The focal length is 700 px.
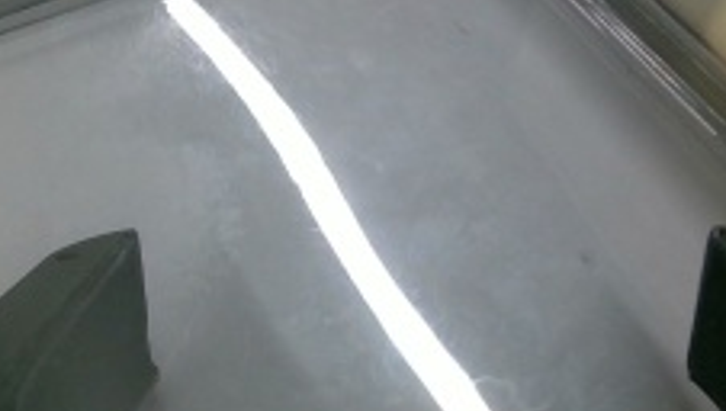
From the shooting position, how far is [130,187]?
0.120 metres

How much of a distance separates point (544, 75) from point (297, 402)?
0.078m

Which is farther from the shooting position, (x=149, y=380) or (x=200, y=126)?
(x=200, y=126)

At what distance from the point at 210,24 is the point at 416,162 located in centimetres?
5.1

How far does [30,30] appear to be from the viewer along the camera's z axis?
0.137 meters

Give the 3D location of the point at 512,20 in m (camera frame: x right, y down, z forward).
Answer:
(0.030, -0.037, 0.143)

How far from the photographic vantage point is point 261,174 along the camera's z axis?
0.402 feet

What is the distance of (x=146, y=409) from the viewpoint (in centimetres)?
10.1

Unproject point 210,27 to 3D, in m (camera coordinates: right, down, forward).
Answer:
(-0.030, -0.035, 0.140)

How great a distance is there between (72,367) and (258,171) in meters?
0.061

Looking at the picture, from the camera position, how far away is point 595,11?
144 mm

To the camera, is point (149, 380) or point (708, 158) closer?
point (149, 380)

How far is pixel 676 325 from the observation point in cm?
11.1

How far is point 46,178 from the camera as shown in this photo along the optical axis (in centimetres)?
12.0

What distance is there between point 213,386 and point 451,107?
6.6 cm

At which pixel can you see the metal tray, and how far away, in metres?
(351, 52), 0.138 metres

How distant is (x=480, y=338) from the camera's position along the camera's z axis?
0.356 feet
